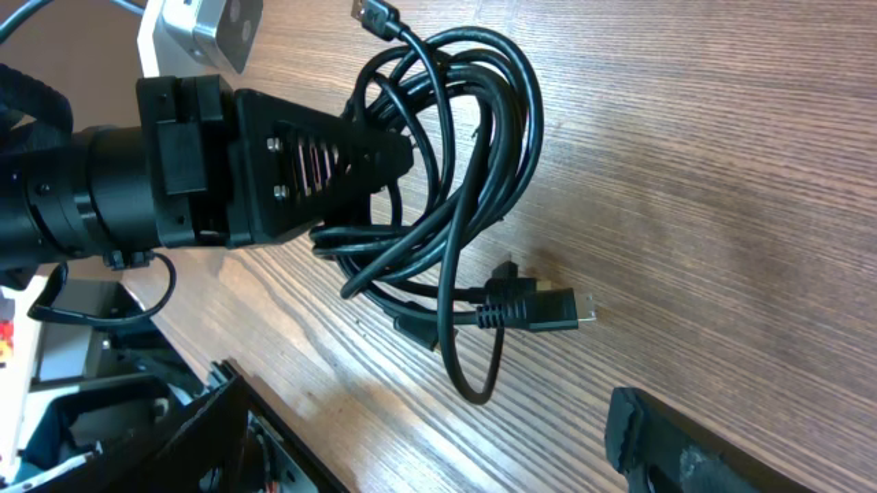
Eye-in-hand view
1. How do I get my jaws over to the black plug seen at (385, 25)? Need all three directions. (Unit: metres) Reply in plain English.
To bring the fingertips to the black plug seen at (385, 25), the gripper must move 0.022 m left, 0.079 m up and 0.146 m forward.
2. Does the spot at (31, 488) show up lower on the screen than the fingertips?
Yes.
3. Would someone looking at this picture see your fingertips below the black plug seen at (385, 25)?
Yes.
